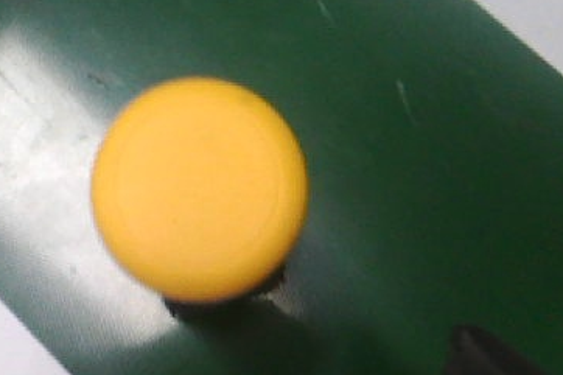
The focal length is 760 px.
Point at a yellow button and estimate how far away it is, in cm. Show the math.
Location: (198, 170)
Edge pixels: (144, 282), (256, 95)
Span in pixels = sqrt((256 - 144)**2 + (282 - 95)**2) = 218 px
True span ~ 3.2 cm
Depth = focal length * true span / span in pixels = 760 * 3.2 / 218 = 11.2 cm
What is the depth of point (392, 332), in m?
0.196
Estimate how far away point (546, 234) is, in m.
0.199
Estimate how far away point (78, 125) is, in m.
0.210
